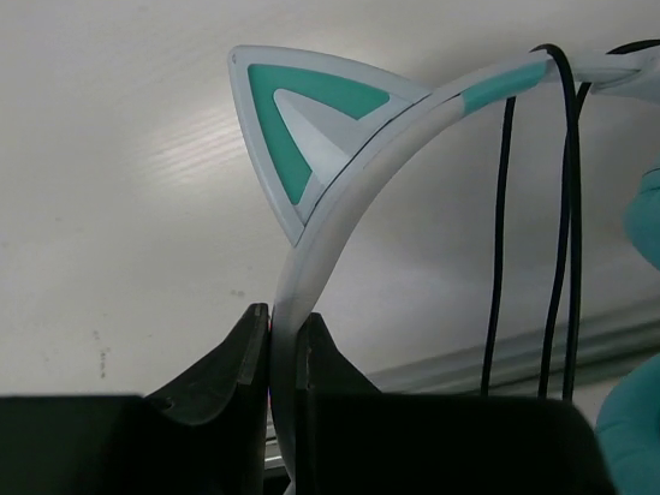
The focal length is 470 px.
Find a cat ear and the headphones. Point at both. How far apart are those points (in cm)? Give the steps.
Cat ear: pixel (309, 107), depth ≈ 12.0 cm
Headphones: pixel (331, 123), depth ≈ 12.0 cm
Offset in the image plane ≈ 0.7 cm
Depth offset = 12.0 - 12.0 = 0.0 cm
Total distance = sqrt(offset in the image plane^2 + depth offset^2) = sqrt(0.7^2 + 0.0^2) = 0.7 cm
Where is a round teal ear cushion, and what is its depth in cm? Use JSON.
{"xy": [650, 473], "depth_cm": 14.8}
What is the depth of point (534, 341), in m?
0.297
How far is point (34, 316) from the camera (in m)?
0.354
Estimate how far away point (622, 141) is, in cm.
25.2
